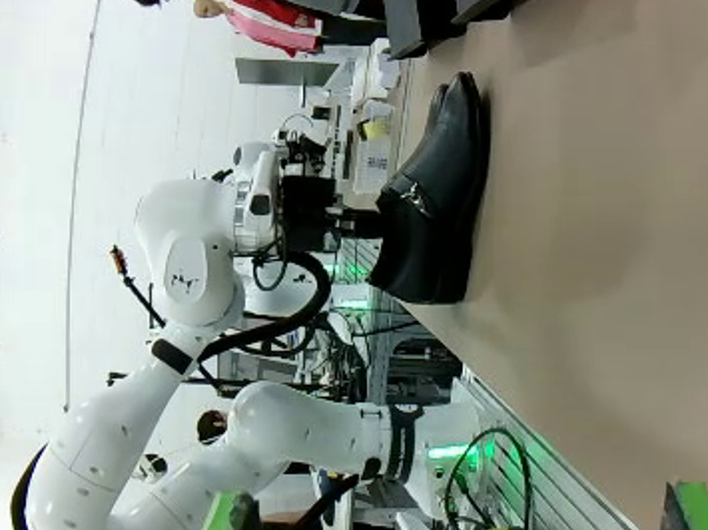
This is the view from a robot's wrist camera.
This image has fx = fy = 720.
Seen from the camera, the spot at pixel (363, 178) lies further off than the spot at pixel (266, 445) by about 1.34 m.
distance from the spot at pixel (363, 178) to the spot at pixel (140, 82) is roughly 3.41 m
Taking depth into account, the spot at pixel (210, 66) and the spot at pixel (266, 445) are 4.67 m apart.
The spot at pixel (210, 66) appears at a camera distance of 5.24 m.
The spot at pixel (348, 136) lies at roughly 2.84 m from the camera.
